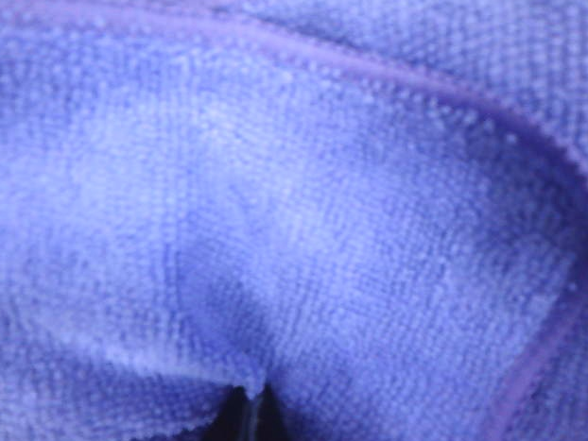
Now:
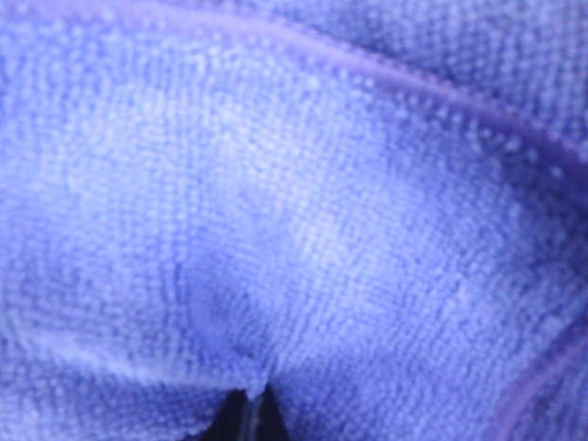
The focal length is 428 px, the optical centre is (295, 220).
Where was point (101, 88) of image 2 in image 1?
moved
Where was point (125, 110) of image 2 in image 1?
moved
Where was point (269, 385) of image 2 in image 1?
moved
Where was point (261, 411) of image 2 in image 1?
on the gripper
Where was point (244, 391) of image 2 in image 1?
moved
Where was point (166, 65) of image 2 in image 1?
moved
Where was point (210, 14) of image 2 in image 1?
moved
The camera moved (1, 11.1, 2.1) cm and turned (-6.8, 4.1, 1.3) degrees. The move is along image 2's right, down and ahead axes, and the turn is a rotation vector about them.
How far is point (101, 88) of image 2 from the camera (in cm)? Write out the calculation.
Match in image 1: it moved, so can't triangulate
Depth by eye: about 8.3 cm
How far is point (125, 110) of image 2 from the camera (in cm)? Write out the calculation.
Match in image 1: it moved, so can't triangulate
Depth by eye: about 8.6 cm
